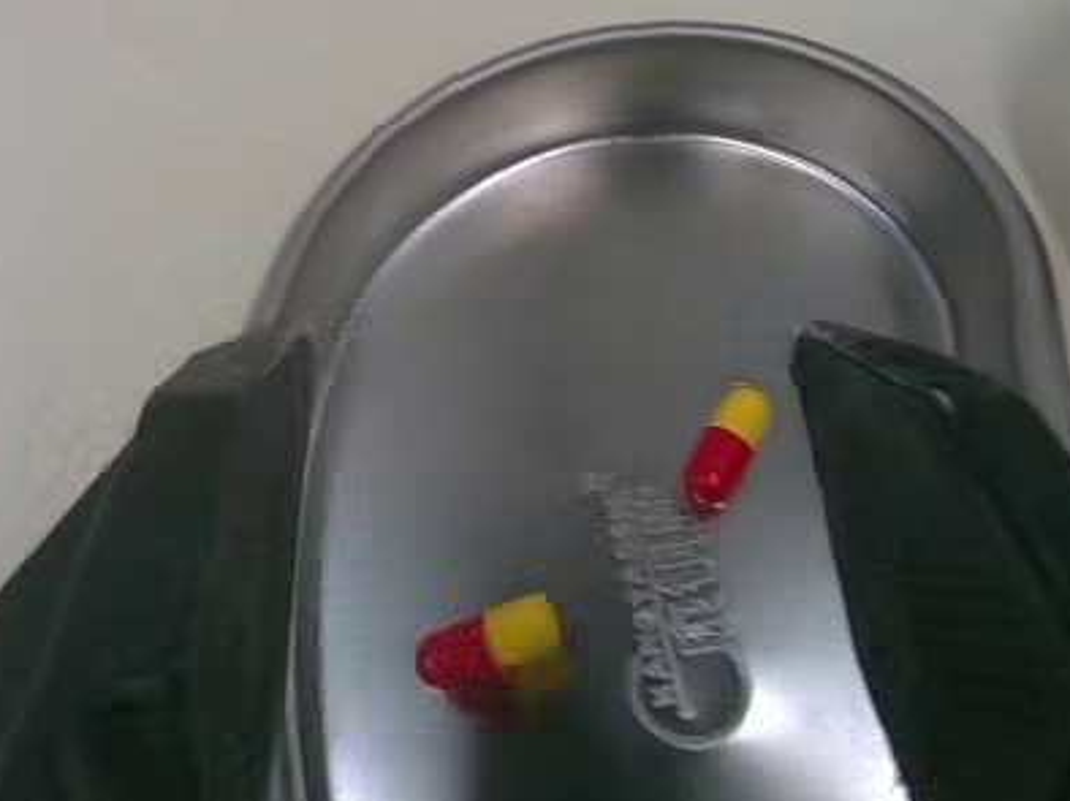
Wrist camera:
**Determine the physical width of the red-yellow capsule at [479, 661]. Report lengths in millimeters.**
11mm

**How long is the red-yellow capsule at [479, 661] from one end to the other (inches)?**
0.8in

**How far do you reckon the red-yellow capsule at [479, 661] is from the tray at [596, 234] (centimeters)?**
7.3cm

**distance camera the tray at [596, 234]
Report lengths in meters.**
0.181m

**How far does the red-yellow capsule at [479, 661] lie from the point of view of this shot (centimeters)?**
13.8cm

